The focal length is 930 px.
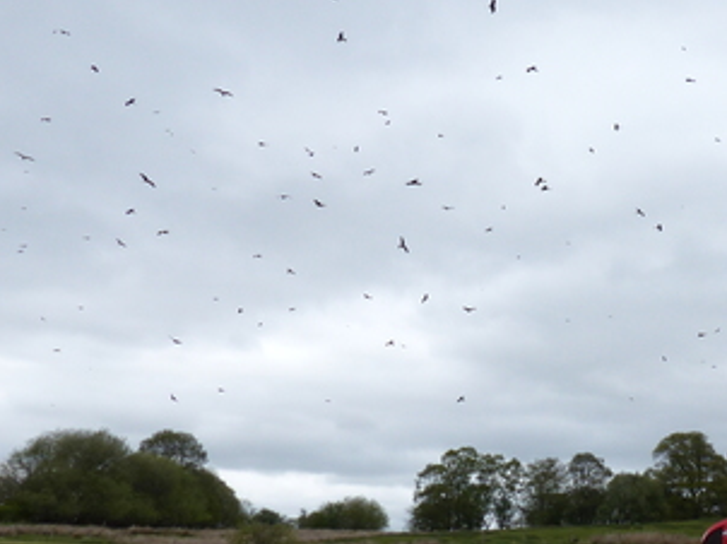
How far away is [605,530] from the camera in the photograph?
6059cm

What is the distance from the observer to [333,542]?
5634 centimetres

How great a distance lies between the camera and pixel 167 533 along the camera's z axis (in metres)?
76.6

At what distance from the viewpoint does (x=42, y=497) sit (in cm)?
8502
